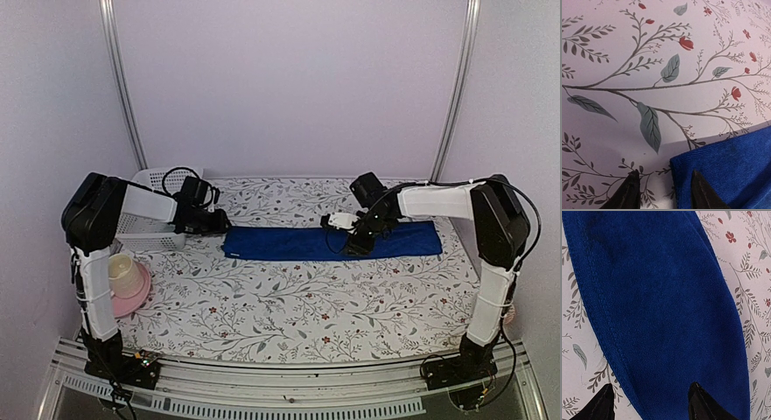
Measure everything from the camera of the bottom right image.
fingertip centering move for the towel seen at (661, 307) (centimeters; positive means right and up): [+0.9, +4.0]
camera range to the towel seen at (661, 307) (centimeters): 12.5
